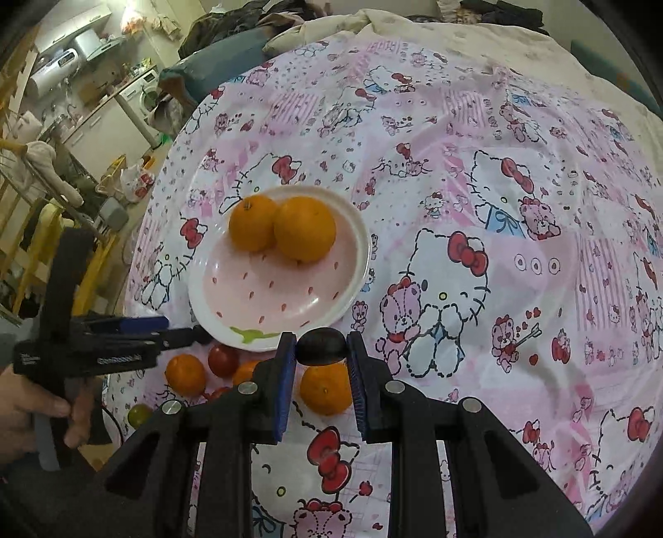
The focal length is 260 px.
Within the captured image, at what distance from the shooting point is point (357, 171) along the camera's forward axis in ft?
0.985

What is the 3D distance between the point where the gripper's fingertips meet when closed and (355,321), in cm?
9.7

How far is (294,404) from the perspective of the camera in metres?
0.199

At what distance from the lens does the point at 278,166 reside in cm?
34.2

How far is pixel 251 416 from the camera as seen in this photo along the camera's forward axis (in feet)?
0.218

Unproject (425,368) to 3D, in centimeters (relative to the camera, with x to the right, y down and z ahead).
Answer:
(8.2, 7.4, 18.1)

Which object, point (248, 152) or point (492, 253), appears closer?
point (492, 253)

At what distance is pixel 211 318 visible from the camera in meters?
0.236

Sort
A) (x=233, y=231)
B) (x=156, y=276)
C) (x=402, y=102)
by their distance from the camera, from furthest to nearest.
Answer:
(x=402, y=102) → (x=156, y=276) → (x=233, y=231)

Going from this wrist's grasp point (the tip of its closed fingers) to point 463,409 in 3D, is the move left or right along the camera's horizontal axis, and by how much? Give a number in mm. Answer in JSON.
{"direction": "right", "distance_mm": 41}

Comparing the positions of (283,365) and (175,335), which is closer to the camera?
(283,365)

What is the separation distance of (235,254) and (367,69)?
0.460 meters

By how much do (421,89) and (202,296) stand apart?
481 millimetres

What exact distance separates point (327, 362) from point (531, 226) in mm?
257

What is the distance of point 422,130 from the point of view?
0.294 m

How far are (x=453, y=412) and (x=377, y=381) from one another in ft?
0.093

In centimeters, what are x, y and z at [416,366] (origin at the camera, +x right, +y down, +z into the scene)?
(7.5, 7.2, 18.3)

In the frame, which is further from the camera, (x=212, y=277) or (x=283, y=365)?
(x=212, y=277)

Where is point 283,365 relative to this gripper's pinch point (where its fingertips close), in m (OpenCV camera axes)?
(-0.015, -0.004, -0.041)

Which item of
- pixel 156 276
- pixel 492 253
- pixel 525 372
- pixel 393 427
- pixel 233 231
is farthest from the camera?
pixel 156 276

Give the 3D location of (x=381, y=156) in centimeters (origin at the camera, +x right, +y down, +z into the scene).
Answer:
(7.9, -15.6, 30.2)

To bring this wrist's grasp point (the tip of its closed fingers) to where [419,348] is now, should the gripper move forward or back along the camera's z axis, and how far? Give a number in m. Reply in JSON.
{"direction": "forward", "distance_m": 0.057}

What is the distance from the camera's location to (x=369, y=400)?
0.233 feet

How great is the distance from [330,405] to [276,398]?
119mm

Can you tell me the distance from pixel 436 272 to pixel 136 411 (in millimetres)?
337

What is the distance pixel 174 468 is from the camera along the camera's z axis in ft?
0.137

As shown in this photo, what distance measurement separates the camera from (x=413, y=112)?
34.1 cm
